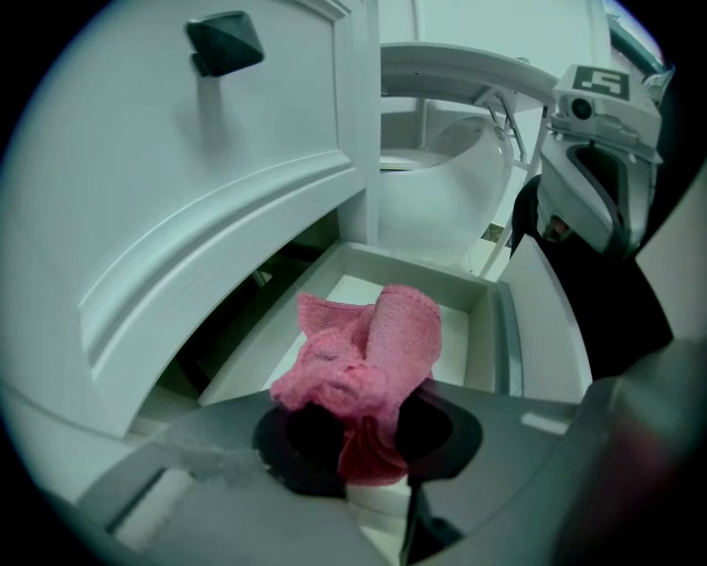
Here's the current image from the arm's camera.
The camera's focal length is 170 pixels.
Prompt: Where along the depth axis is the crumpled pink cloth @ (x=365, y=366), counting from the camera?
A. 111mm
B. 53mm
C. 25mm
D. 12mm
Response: B.

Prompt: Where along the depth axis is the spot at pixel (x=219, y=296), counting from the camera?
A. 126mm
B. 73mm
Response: B.

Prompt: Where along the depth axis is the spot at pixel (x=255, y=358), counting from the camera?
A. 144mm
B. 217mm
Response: A.

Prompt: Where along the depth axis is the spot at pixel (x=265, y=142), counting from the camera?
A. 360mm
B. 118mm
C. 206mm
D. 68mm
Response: D.

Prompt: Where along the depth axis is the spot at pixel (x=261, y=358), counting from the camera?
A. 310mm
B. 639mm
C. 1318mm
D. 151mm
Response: D.

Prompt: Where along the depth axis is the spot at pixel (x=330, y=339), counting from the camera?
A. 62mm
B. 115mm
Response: A.

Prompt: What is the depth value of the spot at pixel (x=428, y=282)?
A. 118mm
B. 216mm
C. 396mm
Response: B.

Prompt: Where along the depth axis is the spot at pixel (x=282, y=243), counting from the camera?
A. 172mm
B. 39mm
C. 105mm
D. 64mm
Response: C.

